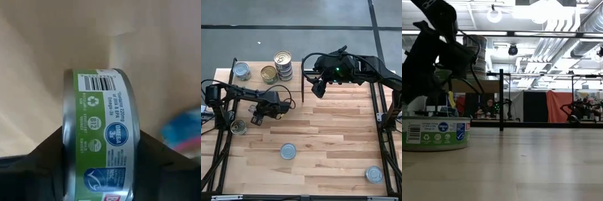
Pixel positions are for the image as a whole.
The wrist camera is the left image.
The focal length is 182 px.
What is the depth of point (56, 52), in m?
0.122
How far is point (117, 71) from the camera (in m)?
0.100
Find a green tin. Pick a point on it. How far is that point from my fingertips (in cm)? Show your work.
Where the fingertips would meet: pixel (96, 133), depth ≈ 11.0 cm
Green tin: pixel (101, 139), depth ≈ 7.5 cm
Forward = object depth − fingertip depth = 7.5 − 11.0 = -3.5 cm
Right of the fingertips ≈ -0.1 cm
Down from the fingertips ≈ -0.3 cm
Straight-line distance = √(forward² + right² + down²) = √((-3.5)² + (-0.1)² + (-0.3)²) = 3.5 cm
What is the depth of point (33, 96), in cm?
16.0
